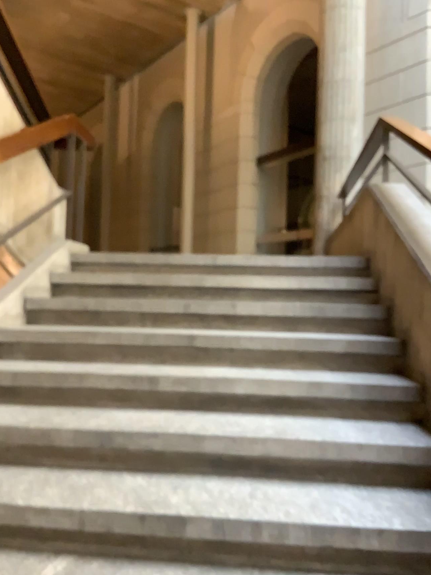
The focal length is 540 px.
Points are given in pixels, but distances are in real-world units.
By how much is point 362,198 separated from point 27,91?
2.32 metres

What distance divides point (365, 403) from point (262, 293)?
107 cm

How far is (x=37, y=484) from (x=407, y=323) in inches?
63.2

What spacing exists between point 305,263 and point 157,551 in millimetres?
2279

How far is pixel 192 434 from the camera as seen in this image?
1898mm

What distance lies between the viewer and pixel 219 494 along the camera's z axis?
1.70 m

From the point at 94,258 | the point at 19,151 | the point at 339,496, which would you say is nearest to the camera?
the point at 339,496

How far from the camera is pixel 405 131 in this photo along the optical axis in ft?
8.82

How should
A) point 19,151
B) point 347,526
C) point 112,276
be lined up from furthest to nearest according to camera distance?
1. point 112,276
2. point 19,151
3. point 347,526

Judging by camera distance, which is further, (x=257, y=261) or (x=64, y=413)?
(x=257, y=261)

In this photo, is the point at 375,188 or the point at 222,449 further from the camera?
the point at 375,188

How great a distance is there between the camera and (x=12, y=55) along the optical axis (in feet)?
10.8

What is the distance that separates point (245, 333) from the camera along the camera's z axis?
102 inches

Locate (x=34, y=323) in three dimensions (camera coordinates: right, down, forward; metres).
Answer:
(-0.95, 0.19, 2.86)

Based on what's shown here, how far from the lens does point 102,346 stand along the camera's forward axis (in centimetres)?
261

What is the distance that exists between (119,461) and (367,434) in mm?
896

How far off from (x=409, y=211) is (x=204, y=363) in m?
1.36

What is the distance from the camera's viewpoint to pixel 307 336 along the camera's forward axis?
2.56 m

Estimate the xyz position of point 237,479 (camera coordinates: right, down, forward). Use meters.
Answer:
(0.07, 0.64, 1.82)

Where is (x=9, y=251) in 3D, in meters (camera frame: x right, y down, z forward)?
(-1.25, -0.22, 3.33)

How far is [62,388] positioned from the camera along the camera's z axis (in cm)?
231

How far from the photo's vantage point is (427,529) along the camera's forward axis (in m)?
1.50

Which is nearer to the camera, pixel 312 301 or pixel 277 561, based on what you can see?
pixel 277 561
